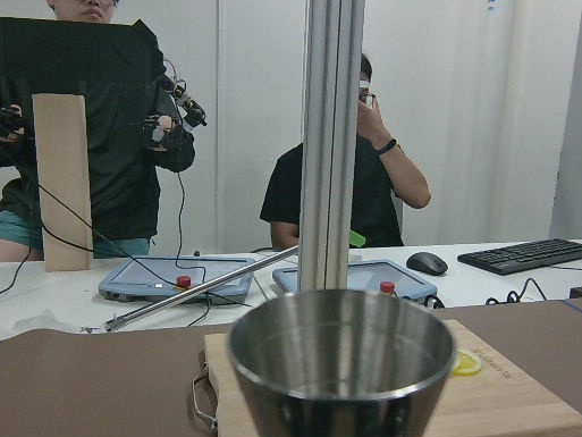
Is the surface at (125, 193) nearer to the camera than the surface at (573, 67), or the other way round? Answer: the surface at (125, 193)
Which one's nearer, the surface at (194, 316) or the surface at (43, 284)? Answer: the surface at (194, 316)
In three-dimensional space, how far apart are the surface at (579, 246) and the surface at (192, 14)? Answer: approximately 1.85 m
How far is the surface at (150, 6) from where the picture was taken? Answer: approximately 2.35 m
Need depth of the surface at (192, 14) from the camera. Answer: approximately 2.40 m
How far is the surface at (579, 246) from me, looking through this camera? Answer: approximately 1.53 m
